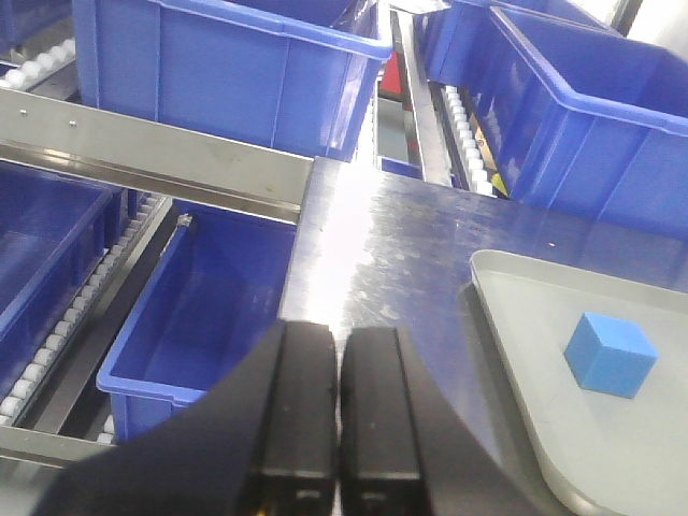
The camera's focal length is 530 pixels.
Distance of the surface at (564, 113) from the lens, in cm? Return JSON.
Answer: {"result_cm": 56.9}
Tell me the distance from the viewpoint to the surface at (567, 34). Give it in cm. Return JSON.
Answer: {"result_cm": 92.7}
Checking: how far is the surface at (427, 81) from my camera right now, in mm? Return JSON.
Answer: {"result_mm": 917}
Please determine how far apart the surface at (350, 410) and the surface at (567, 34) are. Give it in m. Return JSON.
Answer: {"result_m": 1.003}
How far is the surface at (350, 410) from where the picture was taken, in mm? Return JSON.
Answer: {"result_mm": 89}
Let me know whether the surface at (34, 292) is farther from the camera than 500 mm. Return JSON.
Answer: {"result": true}
